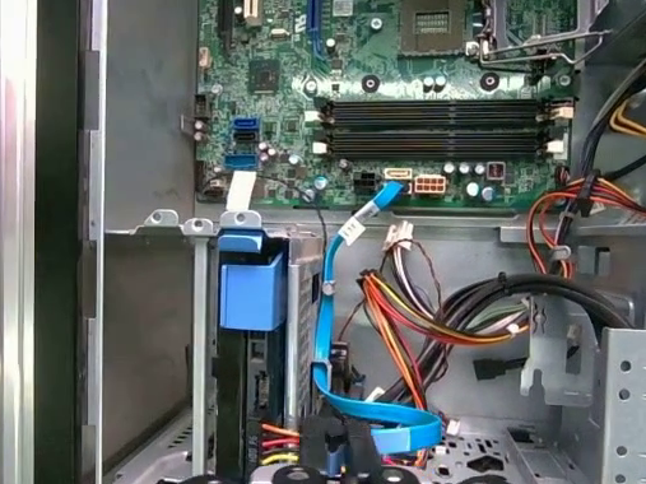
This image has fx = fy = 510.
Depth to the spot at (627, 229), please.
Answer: Looks like 22.9cm.
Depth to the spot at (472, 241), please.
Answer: Looks like 33.7cm.
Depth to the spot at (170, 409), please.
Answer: Looks like 31.2cm.
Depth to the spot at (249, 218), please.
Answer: Looks like 20.0cm.
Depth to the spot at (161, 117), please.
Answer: Looks like 30.3cm.
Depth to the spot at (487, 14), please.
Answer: Looks like 31.8cm.
